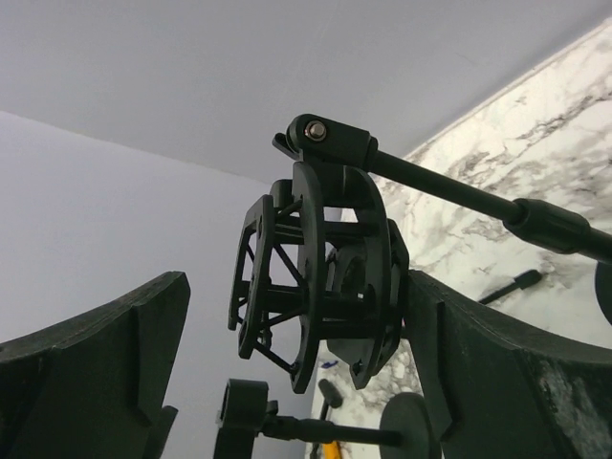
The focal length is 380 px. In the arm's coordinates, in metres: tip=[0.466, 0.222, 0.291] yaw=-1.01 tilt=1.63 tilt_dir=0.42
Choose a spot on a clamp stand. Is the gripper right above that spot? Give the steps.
Clamp stand: pixel (247, 415)
Spot straight below the gripper: (328, 291)
Error right in the image ~ -0.252 m
Error up in the image ~ 0.053 m (as if seen from straight overhead; perspective puts the point's pixel below the landing spot)
Image right, in the arm's axes = (cos(yaw), sin(yaw)) = (cos(-1.01), sin(-1.01)) = (0.532, -0.847)
Image up, in the arm's axes = (-sin(yaw), cos(yaw)) = (0.847, 0.532)
Move = error right * image right + error up * image up = -0.252 * (0.532, -0.847) + 0.053 * (0.847, 0.532) = (-0.089, 0.242) m
Target = tip + move = (0.466, 0.222) + (-0.089, 0.242) = (0.377, 0.464) m
Distance to move = sqrt((-0.089)**2 + 0.242**2) = 0.258 m
Lined up (within 0.02 m)? 0.258 >= 0.02, so no
